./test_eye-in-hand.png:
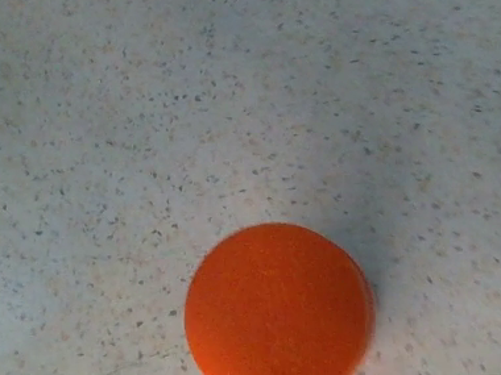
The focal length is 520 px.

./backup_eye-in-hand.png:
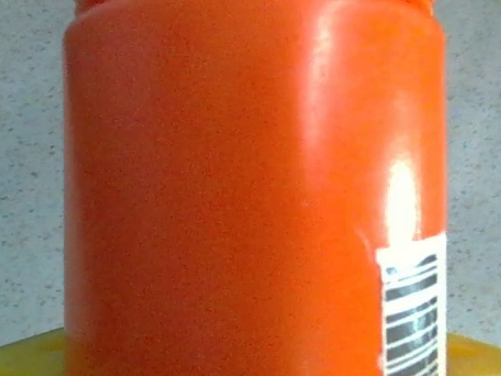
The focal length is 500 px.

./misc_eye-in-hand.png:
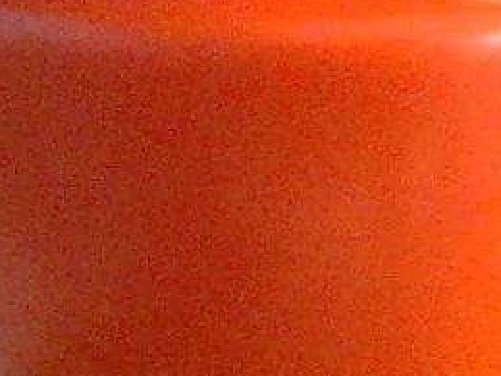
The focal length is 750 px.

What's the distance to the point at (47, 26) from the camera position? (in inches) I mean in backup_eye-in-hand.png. 17.1 inches.
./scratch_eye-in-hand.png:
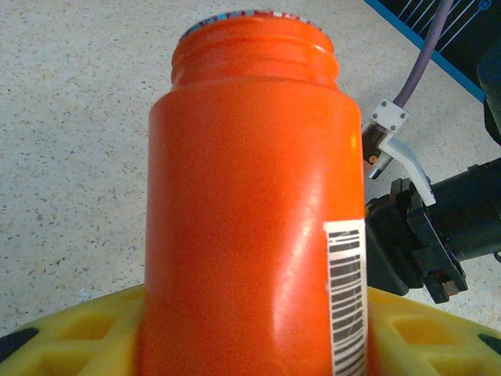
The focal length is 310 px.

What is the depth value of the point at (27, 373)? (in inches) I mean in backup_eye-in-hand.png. 2.6 inches.
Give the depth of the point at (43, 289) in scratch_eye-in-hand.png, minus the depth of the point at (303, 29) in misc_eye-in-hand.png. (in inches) 6.4 inches.
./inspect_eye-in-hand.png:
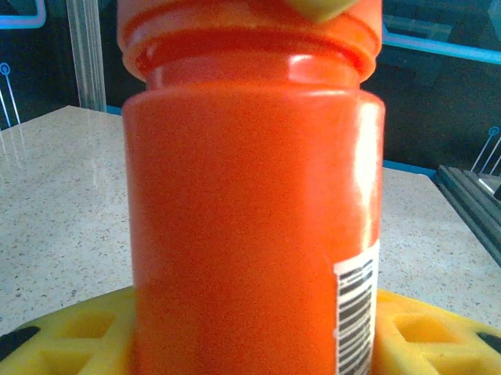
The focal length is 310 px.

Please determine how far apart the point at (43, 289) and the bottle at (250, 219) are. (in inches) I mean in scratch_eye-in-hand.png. 8.6 inches.
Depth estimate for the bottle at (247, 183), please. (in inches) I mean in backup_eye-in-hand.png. 1.9 inches.
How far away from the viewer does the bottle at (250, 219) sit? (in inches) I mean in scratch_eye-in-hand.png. 2.1 inches.
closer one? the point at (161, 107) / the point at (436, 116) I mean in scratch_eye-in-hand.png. The point at (161, 107).
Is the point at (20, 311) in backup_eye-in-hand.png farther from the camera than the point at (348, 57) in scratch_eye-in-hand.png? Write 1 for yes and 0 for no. 0
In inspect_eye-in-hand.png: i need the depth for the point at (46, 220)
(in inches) 12.2 inches.
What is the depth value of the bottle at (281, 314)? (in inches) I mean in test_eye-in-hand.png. 5.3 inches.
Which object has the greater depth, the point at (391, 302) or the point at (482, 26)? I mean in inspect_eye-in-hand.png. The point at (482, 26).
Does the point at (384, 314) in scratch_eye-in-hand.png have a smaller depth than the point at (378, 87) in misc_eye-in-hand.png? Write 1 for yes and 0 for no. 0
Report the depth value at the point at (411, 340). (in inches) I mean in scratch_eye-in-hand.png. 2.6 inches.
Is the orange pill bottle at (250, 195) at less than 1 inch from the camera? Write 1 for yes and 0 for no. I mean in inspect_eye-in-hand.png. 0
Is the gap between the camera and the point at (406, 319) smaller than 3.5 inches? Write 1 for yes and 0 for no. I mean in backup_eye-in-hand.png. 1
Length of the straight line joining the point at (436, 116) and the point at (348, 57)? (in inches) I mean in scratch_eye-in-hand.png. 6.4 inches.
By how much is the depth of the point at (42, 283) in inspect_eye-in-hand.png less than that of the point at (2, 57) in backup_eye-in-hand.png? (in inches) 6.2 inches.
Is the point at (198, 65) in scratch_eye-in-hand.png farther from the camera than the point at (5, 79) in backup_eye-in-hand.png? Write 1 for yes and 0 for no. 0
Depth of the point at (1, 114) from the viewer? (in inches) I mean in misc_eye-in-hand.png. 1.9 inches.
